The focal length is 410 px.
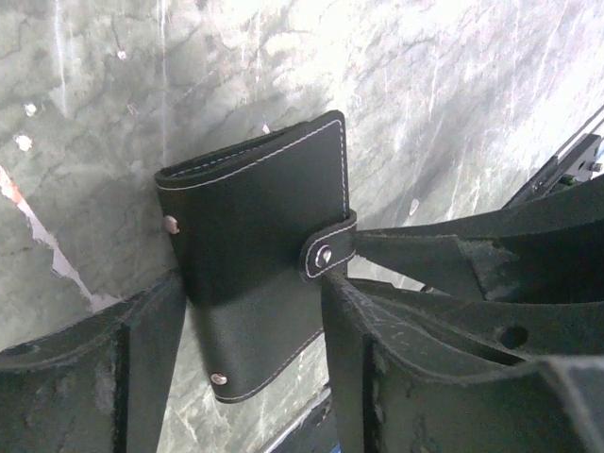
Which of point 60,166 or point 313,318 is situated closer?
point 60,166

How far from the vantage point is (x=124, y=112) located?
0.381 feet

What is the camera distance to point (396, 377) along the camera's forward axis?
6.3 centimetres

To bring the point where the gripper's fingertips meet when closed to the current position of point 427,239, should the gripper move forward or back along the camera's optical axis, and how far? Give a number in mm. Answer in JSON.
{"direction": "forward", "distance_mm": 28}

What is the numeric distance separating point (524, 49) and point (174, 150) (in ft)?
0.84

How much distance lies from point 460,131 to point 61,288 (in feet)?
0.76

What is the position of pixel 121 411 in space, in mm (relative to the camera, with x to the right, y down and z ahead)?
(-38, 39, 82)

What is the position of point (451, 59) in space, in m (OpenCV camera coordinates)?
(0.080, -0.089, 0.225)

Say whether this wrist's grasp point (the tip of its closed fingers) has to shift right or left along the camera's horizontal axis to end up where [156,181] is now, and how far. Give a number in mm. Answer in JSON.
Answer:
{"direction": "left", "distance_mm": 27}

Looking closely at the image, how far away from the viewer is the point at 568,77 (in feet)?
1.16

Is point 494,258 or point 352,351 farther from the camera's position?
point 494,258

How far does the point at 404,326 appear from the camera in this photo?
0.311 feet

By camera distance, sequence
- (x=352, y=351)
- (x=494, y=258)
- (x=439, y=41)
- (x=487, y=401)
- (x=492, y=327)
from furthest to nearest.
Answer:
(x=439, y=41), (x=494, y=258), (x=492, y=327), (x=352, y=351), (x=487, y=401)

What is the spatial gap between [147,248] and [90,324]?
1.96 inches

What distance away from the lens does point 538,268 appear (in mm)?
164

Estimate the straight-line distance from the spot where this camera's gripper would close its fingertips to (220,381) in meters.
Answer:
0.05

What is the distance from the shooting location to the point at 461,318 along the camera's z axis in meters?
0.15

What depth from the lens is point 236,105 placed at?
14.2 centimetres

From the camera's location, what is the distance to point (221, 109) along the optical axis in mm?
138

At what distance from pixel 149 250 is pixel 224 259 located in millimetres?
26

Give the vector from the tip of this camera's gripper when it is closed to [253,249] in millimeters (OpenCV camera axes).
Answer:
(1, -10, -5)

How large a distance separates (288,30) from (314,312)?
0.12 metres

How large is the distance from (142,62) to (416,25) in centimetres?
13.7

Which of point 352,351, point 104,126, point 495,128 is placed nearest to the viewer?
point 352,351

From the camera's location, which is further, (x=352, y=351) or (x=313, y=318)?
(x=313, y=318)

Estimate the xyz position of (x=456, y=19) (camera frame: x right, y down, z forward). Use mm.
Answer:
(79, -107, 216)

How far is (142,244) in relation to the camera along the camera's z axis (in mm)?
134
